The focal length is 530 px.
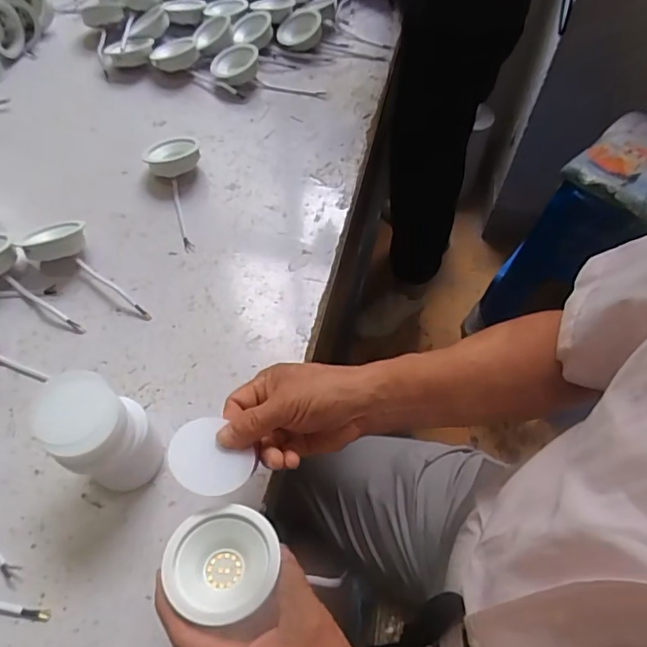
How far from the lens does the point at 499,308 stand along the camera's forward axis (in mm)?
1228

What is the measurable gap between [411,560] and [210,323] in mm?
331

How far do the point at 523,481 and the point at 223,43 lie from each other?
71.9 cm

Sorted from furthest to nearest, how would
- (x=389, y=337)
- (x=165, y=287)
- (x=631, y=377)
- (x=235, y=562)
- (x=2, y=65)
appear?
(x=389, y=337)
(x=2, y=65)
(x=165, y=287)
(x=235, y=562)
(x=631, y=377)

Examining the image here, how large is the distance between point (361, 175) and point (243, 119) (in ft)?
0.628

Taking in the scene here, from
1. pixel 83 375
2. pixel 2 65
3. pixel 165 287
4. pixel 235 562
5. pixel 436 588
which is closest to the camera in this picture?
pixel 235 562

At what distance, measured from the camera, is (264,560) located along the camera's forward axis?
0.336m

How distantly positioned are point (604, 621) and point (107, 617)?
33.4 cm

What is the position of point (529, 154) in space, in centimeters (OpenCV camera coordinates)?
(47.6, -39.0, 122.3)

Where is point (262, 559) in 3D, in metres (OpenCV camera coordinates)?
(-0.039, 0.151, 0.337)

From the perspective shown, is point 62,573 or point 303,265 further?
point 303,265

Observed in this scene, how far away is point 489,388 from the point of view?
41.6cm

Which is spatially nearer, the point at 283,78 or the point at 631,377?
the point at 631,377

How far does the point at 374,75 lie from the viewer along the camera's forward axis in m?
0.780

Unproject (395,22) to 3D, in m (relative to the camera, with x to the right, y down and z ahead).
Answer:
(0.116, -0.488, 0.860)

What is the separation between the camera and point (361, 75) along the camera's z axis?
0.782m

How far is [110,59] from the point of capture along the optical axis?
0.764 m

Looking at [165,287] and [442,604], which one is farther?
[165,287]

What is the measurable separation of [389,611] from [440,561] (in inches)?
5.79

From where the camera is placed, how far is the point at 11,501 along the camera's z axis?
43.7cm

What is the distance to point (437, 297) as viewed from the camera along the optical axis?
1.410m

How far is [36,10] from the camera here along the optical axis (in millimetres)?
808

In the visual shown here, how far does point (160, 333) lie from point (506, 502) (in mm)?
351
